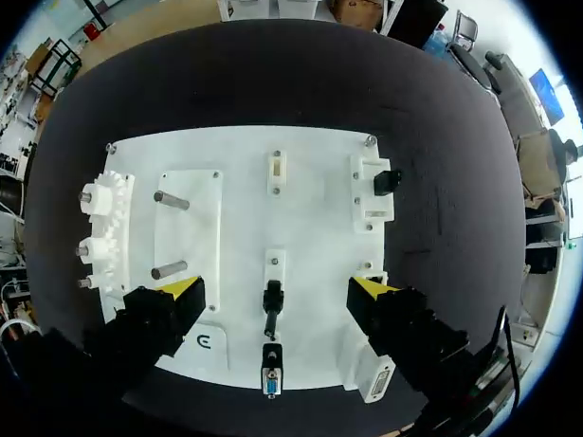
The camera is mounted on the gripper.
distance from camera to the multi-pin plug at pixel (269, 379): 4.1 inches
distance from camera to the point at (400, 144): 7.1 inches
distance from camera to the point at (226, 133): 6.3 inches
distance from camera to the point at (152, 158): 6.1 inches
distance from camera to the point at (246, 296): 6.0 inches
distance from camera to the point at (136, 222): 5.9 inches
